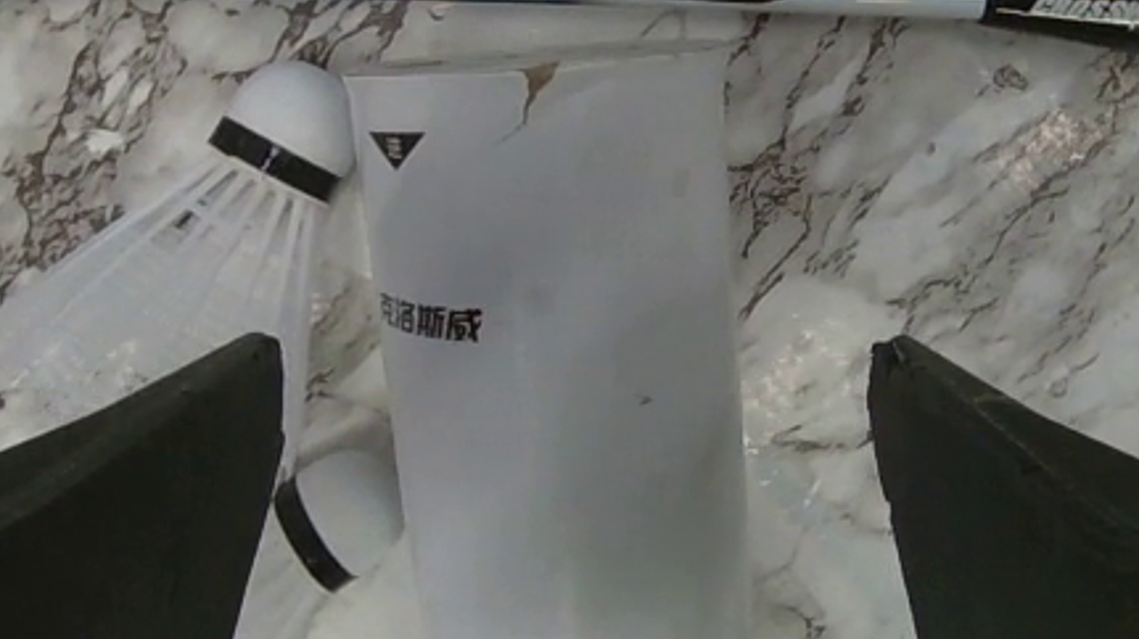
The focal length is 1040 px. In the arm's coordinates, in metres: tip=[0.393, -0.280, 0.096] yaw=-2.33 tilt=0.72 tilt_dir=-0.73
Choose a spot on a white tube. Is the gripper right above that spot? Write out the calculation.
White tube: at (545, 191)
Where the gripper would land: (582, 337)
Gap right in the picture ≈ -0.004 m
Gap up in the picture ≈ 0.023 m
Picture right, in the arm's axes = (cos(yaw), sin(yaw)) = (cos(-2.33), sin(-2.33)) = (-0.688, -0.725)
Picture up, in the arm's axes = (-sin(yaw), cos(yaw)) = (0.725, -0.688)
Move = gap right × picture right + gap up × picture up = -0.004 × (-0.688, -0.725) + 0.023 × (0.725, -0.688) = (0.019, -0.013) m
Goal = tip + move = (0.393, -0.280) + (0.019, -0.013) = (0.412, -0.293) m
Length of the move = √(0.019² + (-0.013)²) = 0.023 m
Lined up (within 0.02 m)? 0.023 ≥ 0.02, so no
